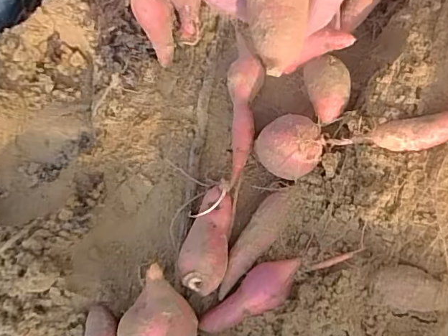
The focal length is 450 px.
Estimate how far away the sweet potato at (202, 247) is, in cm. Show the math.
Edges: (230, 195), (190, 290)
Physical size ≈ 10.4 cm
Size in the image = √((230 - 190)² + (290 - 195)²) = 103 px
Depth = focal length × physical size / size in the image = 450 × 10.4 / 103 = 45.4 cm
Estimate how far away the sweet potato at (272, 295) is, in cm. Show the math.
Edges: (199, 329), (363, 249)
Physical size ≈ 17.8 cm
Size in the image = √((363 - 199)² + (329 - 249)²) = 182 px
Depth = focal length × physical size / size in the image = 450 × 17.8 / 182 = 44.0 cm
